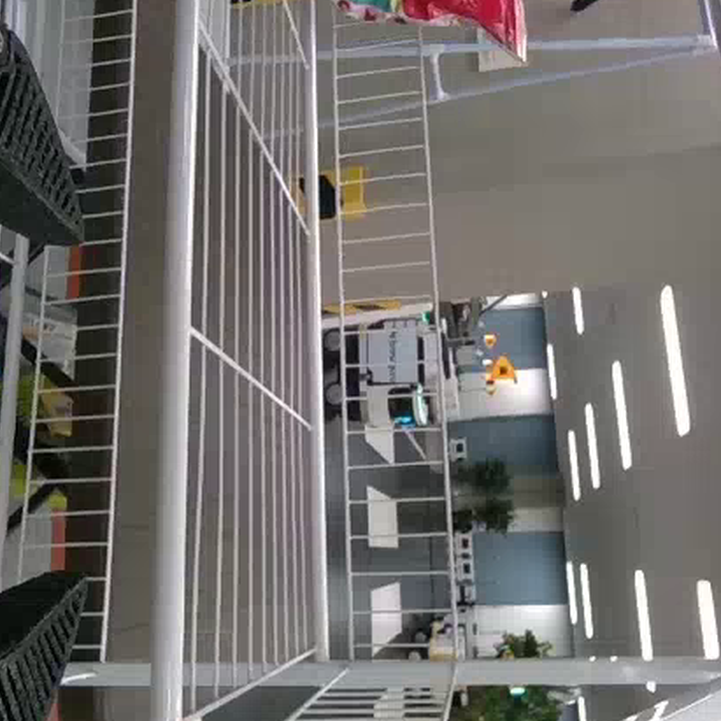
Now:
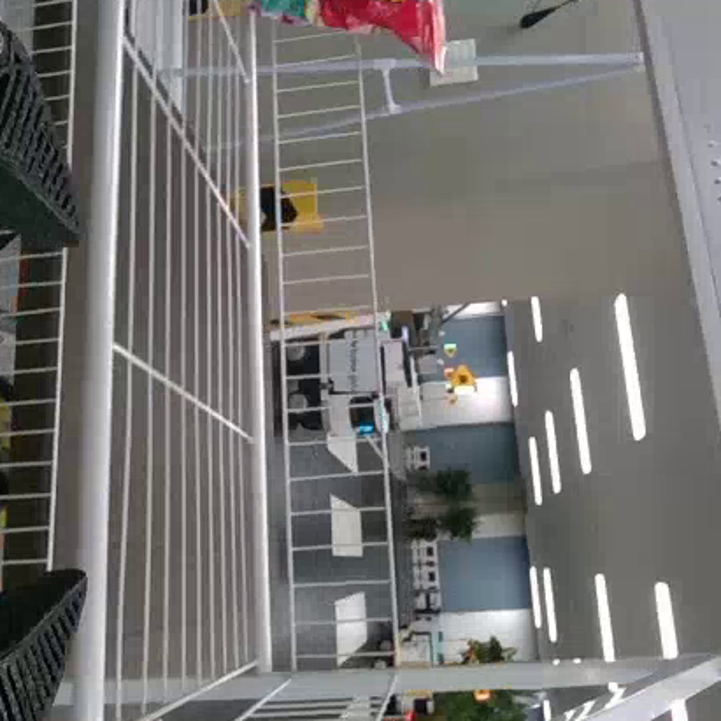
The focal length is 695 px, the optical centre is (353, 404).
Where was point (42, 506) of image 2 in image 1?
[102, 489]
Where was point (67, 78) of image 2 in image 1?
[127, 65]
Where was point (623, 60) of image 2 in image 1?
[680, 43]
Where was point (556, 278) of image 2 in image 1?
[604, 268]
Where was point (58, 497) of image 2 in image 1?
[118, 481]
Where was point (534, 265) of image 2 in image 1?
[584, 254]
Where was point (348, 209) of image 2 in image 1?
[394, 198]
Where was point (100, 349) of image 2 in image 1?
[181, 332]
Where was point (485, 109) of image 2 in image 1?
[535, 96]
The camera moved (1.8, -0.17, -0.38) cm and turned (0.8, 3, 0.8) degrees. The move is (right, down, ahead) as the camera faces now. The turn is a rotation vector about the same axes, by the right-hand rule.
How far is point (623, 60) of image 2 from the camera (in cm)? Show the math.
In image 1: (680, 43)
Lens distortion: small
Corrected for the turn = (680, 43) rotated by (-0.8, -3, -0.8) degrees = (630, 59)
Parallax in x = 630 - 623 = 7 px, too small to triangulate
Estimated depth ≈ 143.3 cm
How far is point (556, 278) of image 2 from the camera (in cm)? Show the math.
In image 1: (604, 268)
Lens distortion: small
Corrected for the turn = (604, 268) rotated by (-0.8, -3, -0.8) degrees = (561, 277)
Parallax in x = 561 - 556 = 5 px, too small to triangulate
Estimated depth ≈ 222.7 cm
